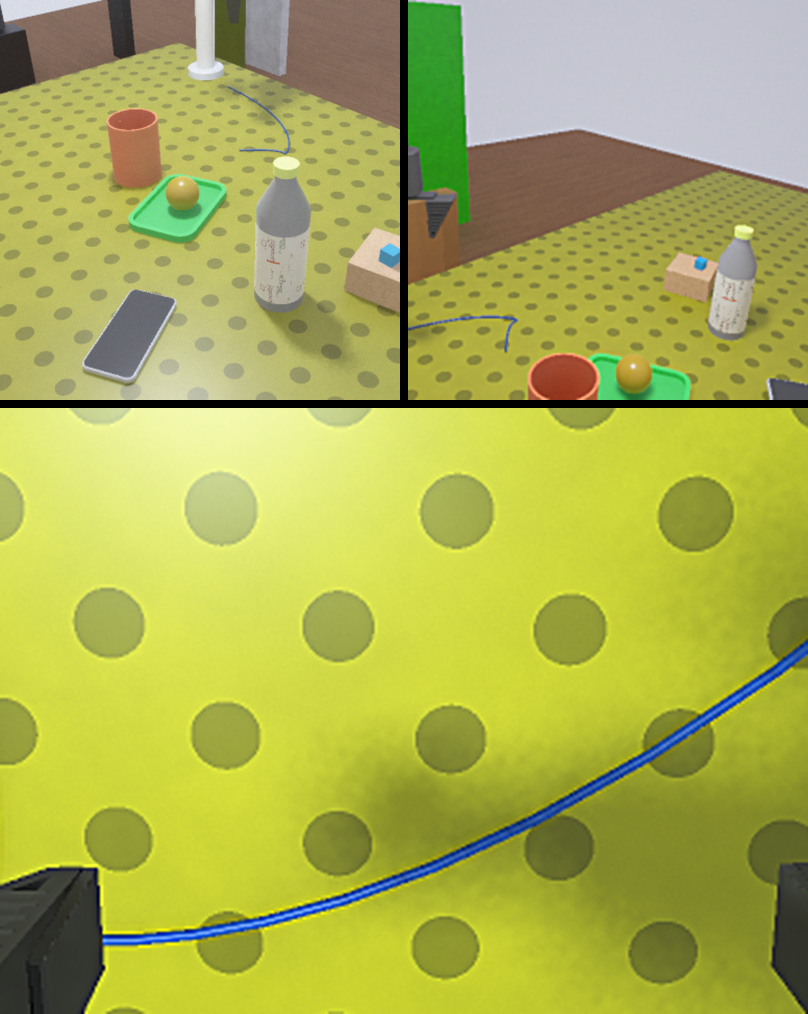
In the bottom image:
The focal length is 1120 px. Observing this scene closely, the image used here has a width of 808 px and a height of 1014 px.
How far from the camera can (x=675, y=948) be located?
1.333ft

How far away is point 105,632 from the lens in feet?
1.23

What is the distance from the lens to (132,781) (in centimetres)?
39.0

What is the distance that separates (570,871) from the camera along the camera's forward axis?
0.40m

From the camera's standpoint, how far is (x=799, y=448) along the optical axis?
1.185 feet
